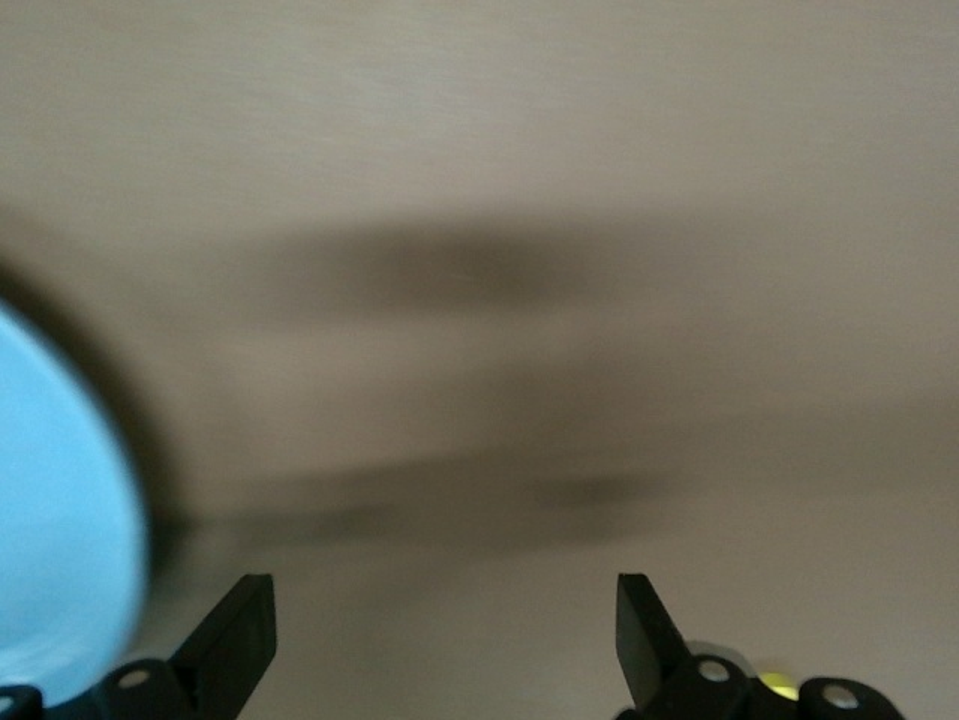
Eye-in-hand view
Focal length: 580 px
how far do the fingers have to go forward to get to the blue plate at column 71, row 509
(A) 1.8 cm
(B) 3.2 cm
(B) 3.2 cm
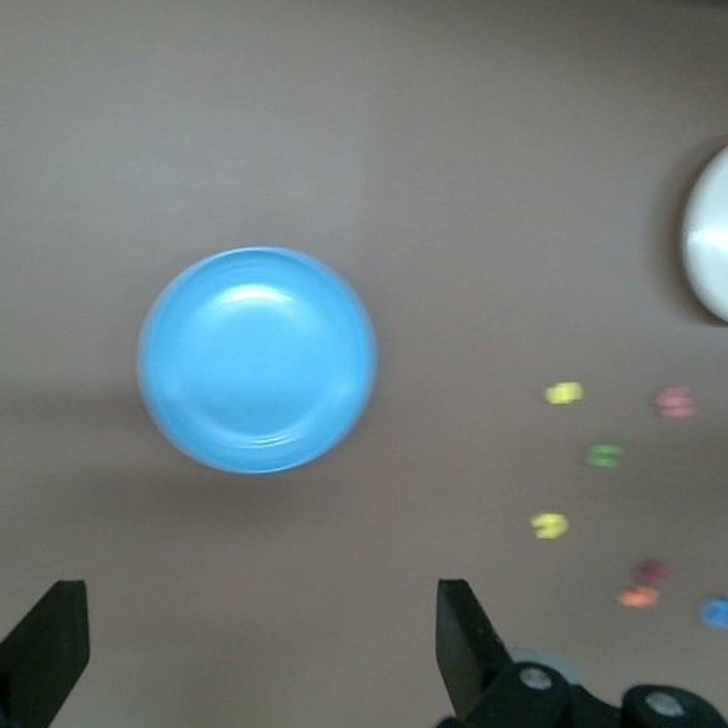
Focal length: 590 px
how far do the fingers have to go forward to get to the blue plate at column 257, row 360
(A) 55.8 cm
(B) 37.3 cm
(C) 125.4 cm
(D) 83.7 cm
(B) 37.3 cm
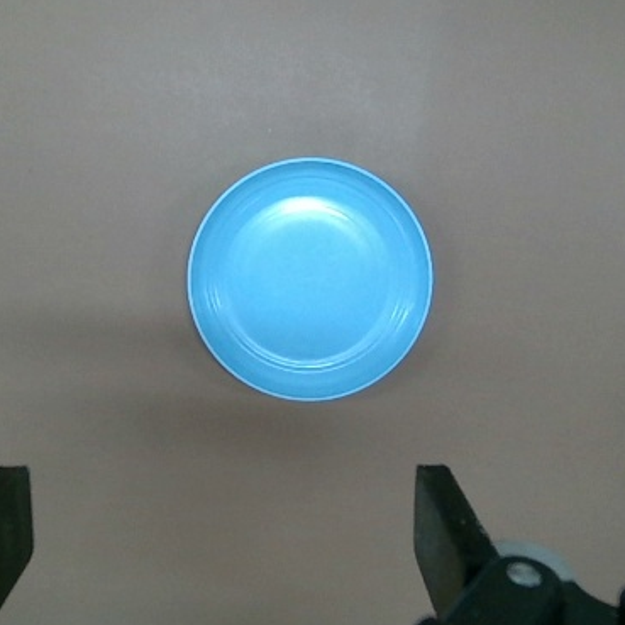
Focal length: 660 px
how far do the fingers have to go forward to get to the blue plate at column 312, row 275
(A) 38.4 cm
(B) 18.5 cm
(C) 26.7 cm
(A) 38.4 cm
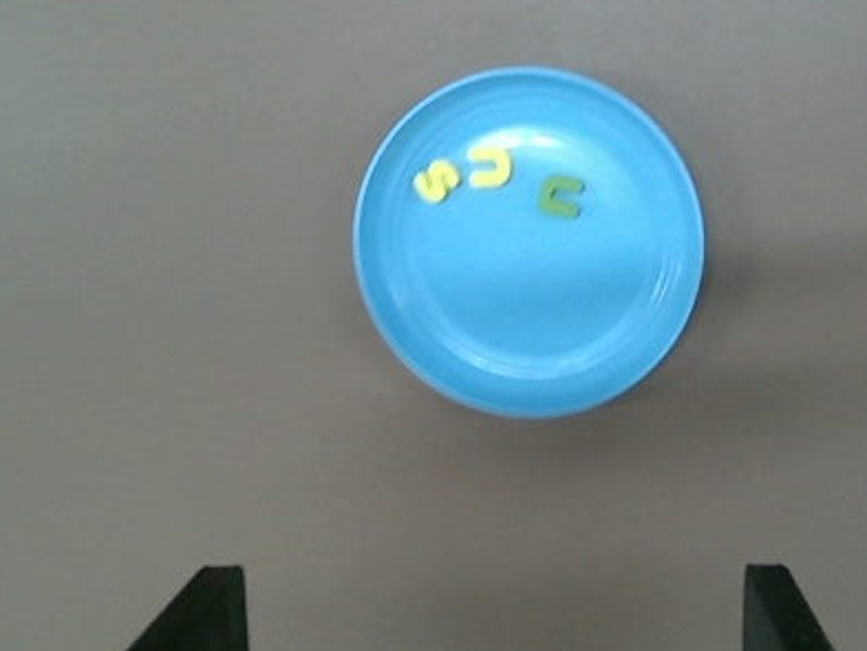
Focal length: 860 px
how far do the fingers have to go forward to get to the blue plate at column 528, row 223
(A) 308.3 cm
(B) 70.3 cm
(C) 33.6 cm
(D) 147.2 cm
(C) 33.6 cm
